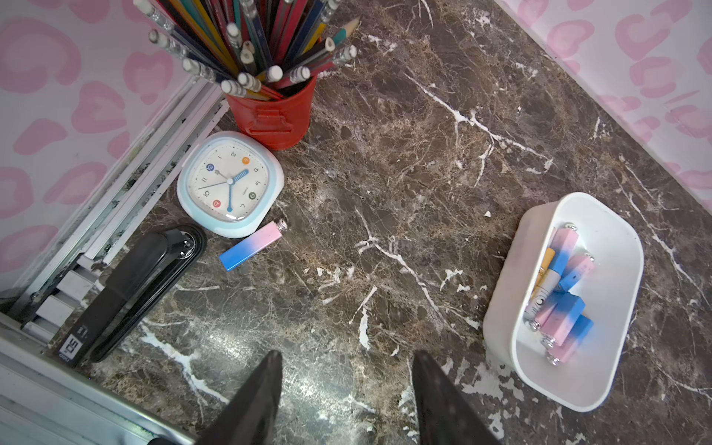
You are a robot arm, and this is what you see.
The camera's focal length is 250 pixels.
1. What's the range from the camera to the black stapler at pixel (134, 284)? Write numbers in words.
Two hundred twenty-two millimetres.
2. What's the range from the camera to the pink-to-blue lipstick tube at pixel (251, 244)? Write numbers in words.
Two hundred eighty millimetres.
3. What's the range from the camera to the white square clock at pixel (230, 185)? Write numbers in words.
Two hundred sixty-four millimetres.
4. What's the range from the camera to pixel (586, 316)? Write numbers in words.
Three hundred seventy-three millimetres.
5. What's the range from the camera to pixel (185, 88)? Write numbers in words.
Three hundred twenty-six millimetres.
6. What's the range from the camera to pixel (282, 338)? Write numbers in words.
Two hundred ninety-eight millimetres.
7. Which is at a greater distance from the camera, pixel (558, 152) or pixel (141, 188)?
Pixel (558, 152).
